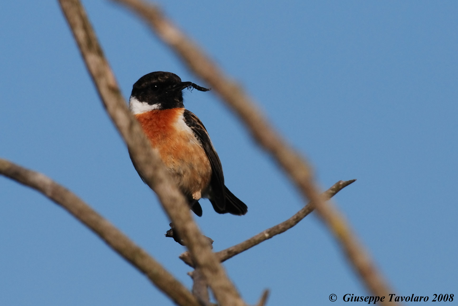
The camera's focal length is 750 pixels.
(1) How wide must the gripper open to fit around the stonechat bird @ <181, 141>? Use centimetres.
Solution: 5.3 centimetres
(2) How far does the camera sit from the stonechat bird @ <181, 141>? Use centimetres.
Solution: 48.0 centimetres
